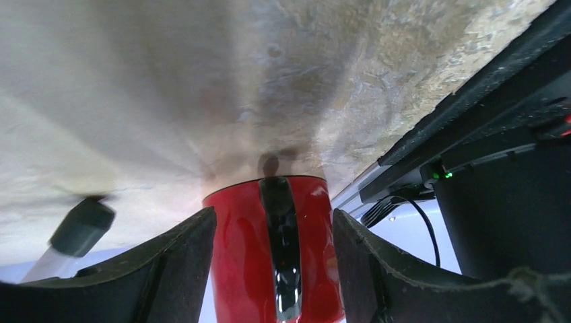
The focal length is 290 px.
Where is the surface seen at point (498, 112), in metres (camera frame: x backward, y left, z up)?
(-0.110, -0.080, 0.020)

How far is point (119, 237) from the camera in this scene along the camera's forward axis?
260 millimetres

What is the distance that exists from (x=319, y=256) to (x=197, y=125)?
94 millimetres

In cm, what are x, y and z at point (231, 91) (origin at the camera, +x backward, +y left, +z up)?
(-8.2, 1.7, 2.1)

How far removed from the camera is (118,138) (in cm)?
9.5

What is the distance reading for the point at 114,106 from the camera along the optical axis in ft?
0.258

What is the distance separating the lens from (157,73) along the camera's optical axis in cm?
7.0

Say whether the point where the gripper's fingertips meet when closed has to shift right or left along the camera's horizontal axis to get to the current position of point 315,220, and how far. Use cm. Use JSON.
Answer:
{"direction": "right", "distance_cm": 2.2}

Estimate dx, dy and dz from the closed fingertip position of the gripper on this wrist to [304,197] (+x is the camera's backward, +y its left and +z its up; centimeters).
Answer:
(-1.0, -1.6, 0.6)

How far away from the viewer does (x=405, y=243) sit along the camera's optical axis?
426mm

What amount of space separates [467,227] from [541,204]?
0.030 meters

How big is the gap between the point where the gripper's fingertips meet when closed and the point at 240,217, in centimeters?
1.8

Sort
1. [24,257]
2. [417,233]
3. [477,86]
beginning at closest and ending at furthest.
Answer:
[477,86] < [24,257] < [417,233]

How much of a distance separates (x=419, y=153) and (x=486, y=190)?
0.040 m

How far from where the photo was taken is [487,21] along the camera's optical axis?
0.240ft

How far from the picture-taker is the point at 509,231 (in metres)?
0.114

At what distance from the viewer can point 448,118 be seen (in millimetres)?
123

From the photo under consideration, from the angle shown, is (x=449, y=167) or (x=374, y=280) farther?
(x=449, y=167)

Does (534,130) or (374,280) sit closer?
(374,280)

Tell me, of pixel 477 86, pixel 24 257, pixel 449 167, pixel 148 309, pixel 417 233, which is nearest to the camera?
pixel 148 309

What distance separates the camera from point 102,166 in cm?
11.4

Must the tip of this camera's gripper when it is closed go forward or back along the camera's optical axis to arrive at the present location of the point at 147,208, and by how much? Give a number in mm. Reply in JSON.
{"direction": "forward", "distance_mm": 39}

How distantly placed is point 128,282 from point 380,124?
10.4 cm

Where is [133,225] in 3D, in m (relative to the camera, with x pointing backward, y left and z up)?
(-0.223, 0.121, -0.047)

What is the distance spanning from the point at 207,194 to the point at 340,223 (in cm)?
9.2

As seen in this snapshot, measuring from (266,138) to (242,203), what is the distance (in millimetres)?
49
